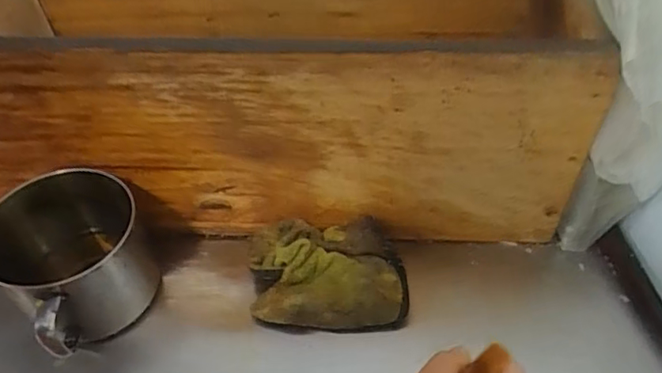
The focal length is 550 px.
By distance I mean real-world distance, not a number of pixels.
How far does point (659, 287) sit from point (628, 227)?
0.211 ft

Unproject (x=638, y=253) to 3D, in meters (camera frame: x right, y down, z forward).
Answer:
(0.306, 0.067, 0.547)

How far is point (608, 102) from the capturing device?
1.527ft

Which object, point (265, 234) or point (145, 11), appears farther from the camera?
point (145, 11)

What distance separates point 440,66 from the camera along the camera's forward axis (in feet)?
1.453

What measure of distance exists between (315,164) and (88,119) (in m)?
0.209

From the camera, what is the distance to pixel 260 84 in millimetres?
462

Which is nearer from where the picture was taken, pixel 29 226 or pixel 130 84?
pixel 130 84

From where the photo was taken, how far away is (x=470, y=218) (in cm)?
57.4

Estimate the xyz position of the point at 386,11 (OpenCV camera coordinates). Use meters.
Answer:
(0.071, -0.222, 0.729)

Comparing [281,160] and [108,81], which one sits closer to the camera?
[108,81]

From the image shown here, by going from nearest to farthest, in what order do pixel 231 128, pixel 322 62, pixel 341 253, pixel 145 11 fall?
pixel 322 62 < pixel 231 128 < pixel 341 253 < pixel 145 11

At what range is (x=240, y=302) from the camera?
684 mm

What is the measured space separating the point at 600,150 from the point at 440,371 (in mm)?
255

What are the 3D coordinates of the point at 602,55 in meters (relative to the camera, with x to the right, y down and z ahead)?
(0.208, -0.099, 0.434)

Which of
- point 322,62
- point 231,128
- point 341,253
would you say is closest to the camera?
point 322,62

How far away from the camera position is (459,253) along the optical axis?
1.933 ft

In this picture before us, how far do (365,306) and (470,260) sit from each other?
0.131m

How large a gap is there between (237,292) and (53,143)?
0.886 ft

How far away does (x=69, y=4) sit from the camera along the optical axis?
2.142 feet

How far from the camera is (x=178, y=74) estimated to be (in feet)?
1.513

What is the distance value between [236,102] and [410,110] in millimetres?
149

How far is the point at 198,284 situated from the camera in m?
0.665
